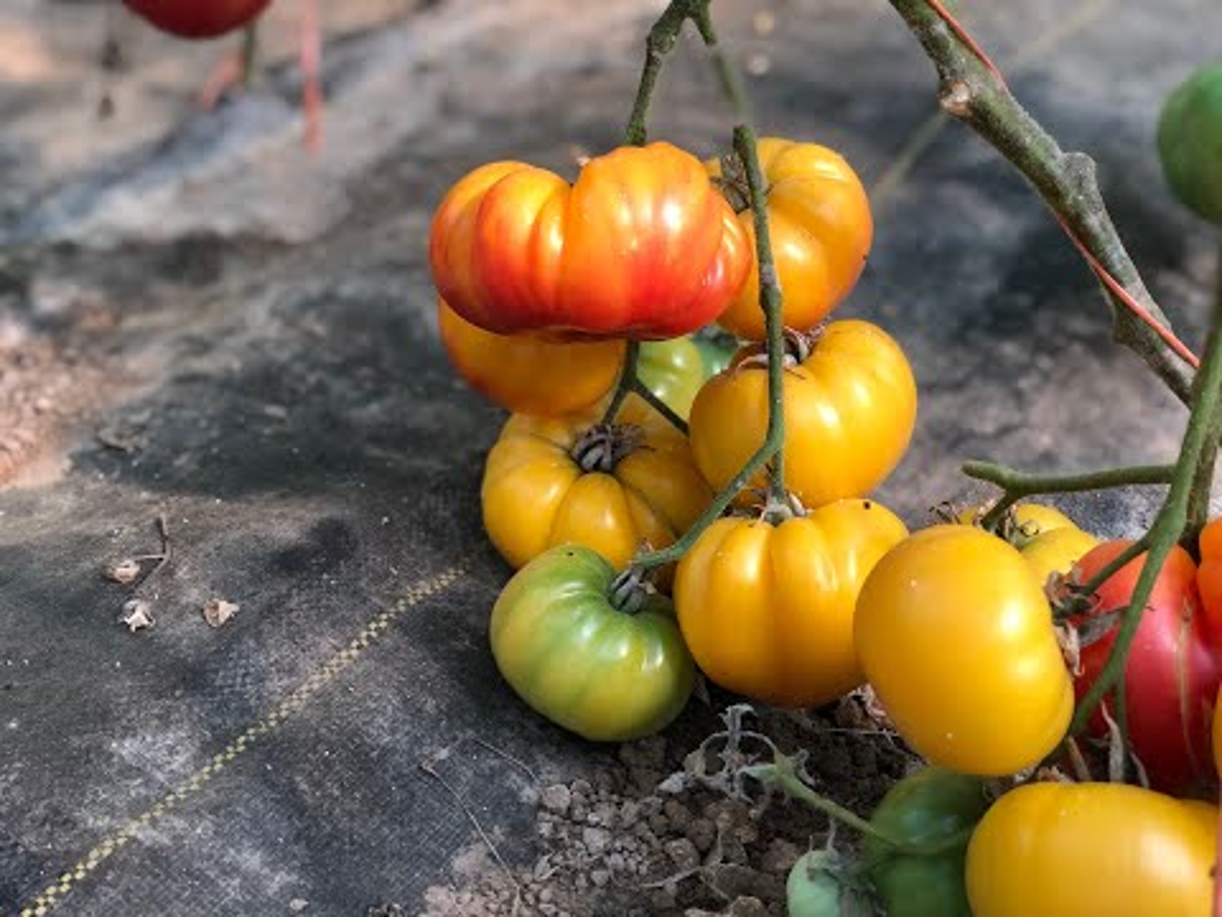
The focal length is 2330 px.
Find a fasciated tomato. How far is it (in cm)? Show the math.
Position in the image: (591, 248)
Opposite edges: (428, 250), (749, 243)
Size in pixels = √((749 − 428)² + (250 − 243)²) = 321 px
True size ≈ 9.4 cm
Distance from the camera = focal length × true size / size in pixels = 2330 × 9.4 / 321 = 68.2 cm
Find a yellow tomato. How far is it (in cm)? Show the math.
Position in the image: (963, 650)
Opposite edges: (910, 538), (1019, 770)
Size in pixels = √((1019 − 910)² + (770 − 538)²) = 256 px
True size ≈ 6.5 cm
Distance from the camera = focal length × true size / size in pixels = 2330 × 6.5 / 256 = 59.2 cm
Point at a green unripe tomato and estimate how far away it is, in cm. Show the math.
Position in the image: (589, 648)
Opposite edges: (507, 584), (678, 714)
Size in pixels = √((678 − 507)² + (714 − 584)²) = 215 px
True size ≈ 6.4 cm
Distance from the camera = focal length × true size / size in pixels = 2330 × 6.4 / 215 = 69.4 cm
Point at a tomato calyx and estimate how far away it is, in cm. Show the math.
Position in the image: (607, 447)
Opposite edges: (574, 459), (642, 431)
Size in pixels = √((642 − 574)² + (459 − 431)²) = 74 px
True size ≈ 2.4 cm
Distance from the camera = focal length × true size / size in pixels = 2330 × 2.4 / 74 = 75.6 cm
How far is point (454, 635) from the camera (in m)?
0.753
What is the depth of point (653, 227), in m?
0.675
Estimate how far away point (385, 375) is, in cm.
92.3
